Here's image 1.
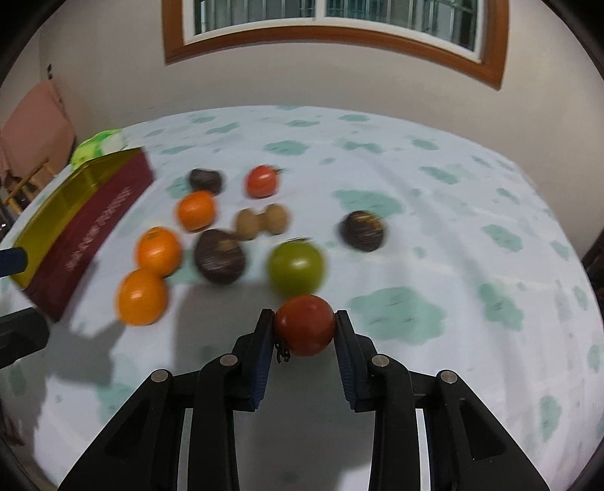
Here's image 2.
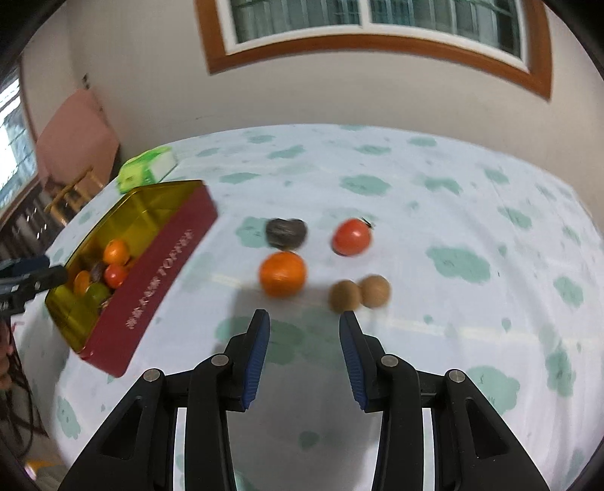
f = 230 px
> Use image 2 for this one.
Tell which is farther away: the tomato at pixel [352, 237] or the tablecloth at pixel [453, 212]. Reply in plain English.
Comparing how far the tomato at pixel [352, 237] and the tablecloth at pixel [453, 212] are from the camera, the farther is the tablecloth.
